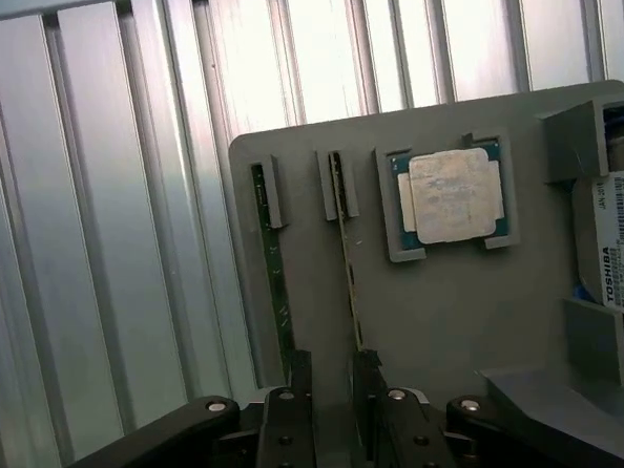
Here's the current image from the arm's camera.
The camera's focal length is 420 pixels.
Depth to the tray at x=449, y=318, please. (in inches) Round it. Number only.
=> 8
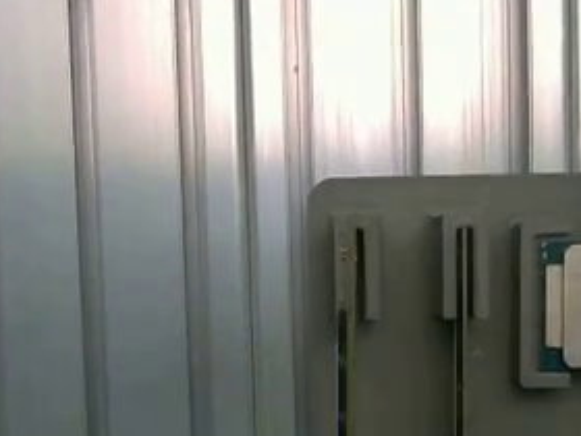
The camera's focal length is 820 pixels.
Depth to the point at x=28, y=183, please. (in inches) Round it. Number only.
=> 12
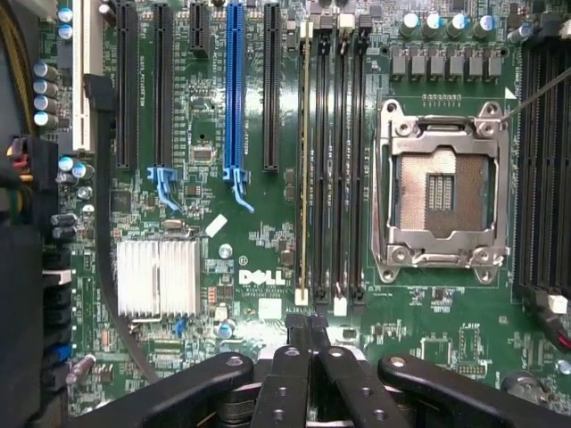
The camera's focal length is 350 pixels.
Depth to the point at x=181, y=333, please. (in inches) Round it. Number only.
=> 8
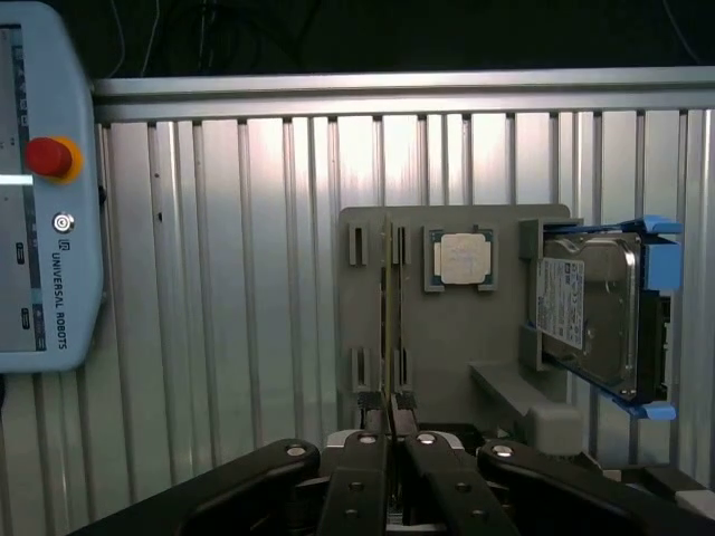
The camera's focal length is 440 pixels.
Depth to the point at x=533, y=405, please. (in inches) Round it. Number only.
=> 11
